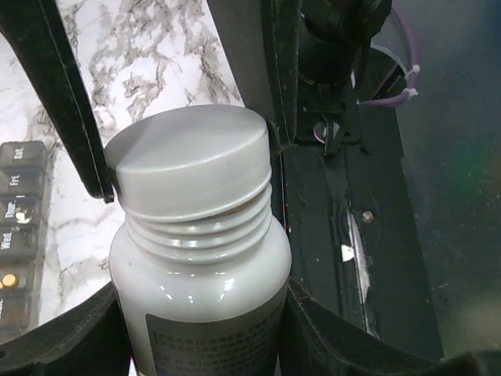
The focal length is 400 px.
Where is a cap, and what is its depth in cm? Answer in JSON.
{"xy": [186, 164], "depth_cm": 7.6}
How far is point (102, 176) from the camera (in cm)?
8.1
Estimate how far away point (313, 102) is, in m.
0.417
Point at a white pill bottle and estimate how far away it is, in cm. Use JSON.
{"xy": [199, 257], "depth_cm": 8.7}
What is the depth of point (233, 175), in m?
0.079
